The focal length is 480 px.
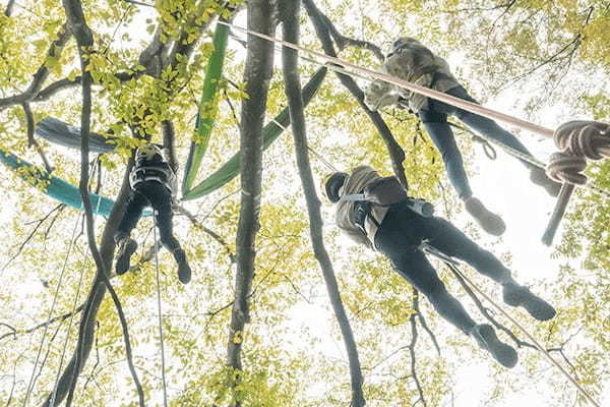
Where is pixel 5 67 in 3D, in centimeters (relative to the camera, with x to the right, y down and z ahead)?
(-221, -100, 356)

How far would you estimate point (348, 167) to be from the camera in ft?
25.3

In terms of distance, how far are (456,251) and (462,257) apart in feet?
0.17

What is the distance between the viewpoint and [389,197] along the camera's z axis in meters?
3.18

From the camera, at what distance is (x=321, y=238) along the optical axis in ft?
14.1

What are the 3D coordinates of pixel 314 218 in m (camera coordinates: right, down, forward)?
(0.09, 0.13, 4.32)

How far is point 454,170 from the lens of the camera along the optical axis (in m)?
3.14

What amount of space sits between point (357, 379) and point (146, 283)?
387 cm

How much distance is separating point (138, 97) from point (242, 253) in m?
1.92

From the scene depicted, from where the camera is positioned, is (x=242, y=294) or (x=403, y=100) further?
(x=242, y=294)

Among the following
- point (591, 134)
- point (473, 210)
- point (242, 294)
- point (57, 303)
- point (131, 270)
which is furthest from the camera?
point (57, 303)

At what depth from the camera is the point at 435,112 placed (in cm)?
343

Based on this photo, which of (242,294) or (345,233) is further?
(242,294)

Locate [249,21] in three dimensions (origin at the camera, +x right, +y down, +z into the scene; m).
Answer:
(-0.44, -1.43, 3.81)

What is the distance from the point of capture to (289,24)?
13.3 ft

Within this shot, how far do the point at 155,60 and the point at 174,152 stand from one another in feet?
3.24

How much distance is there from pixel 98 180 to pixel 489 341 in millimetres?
5045

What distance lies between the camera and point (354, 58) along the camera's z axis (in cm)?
605

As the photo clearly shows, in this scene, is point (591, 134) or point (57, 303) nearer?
point (591, 134)

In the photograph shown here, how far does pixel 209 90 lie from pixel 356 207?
77.4 inches

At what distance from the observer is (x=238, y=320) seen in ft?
16.4

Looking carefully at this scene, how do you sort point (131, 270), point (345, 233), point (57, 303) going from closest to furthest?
point (345, 233) → point (131, 270) → point (57, 303)

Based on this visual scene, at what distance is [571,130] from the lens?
1.36 meters
